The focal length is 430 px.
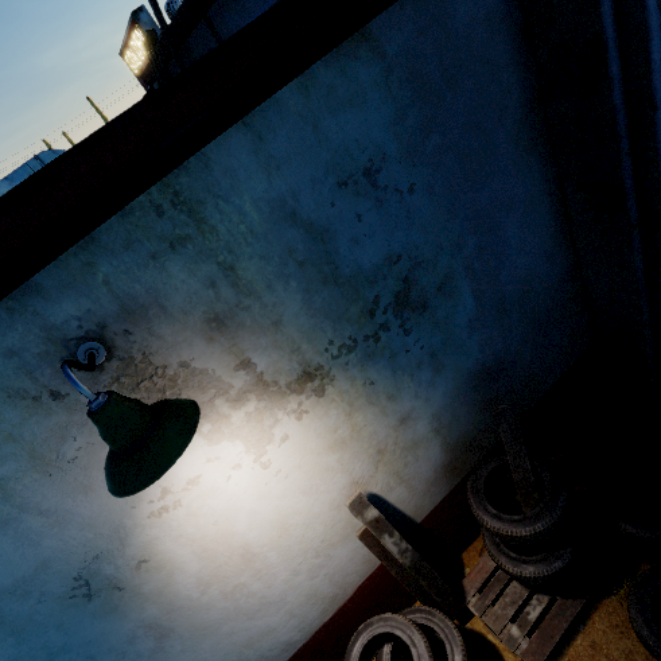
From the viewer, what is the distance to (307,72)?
6.90ft

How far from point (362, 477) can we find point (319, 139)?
2.21 m

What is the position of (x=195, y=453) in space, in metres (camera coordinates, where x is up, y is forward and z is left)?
(-0.69, 2.38, 0.75)

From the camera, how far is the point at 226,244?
215cm

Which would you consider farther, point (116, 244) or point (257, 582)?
point (257, 582)

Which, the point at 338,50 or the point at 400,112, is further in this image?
the point at 400,112

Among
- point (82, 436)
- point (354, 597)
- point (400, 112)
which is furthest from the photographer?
point (354, 597)

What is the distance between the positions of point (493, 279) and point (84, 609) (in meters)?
3.27

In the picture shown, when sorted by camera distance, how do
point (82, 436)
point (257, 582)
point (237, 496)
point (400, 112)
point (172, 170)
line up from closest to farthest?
1. point (172, 170)
2. point (82, 436)
3. point (400, 112)
4. point (237, 496)
5. point (257, 582)

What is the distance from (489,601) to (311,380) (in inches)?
101

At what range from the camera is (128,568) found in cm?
238

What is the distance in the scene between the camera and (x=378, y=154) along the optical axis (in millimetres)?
2396

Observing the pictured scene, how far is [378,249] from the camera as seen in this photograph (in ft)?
8.44

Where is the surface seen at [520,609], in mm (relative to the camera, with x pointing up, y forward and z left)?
(-2295, 3414, -1565)

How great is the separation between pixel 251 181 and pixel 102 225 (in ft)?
2.27

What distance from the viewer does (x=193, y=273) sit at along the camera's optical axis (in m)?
2.11

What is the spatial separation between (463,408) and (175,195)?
2.55 metres

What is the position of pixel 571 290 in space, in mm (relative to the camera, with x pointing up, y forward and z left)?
(329, 3579, -2003)

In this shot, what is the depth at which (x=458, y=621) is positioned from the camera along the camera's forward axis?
3496 millimetres

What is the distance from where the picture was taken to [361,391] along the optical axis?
9.25ft

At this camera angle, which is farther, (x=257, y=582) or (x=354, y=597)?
(x=354, y=597)

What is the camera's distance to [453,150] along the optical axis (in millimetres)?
2619

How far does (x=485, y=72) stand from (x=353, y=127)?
94cm
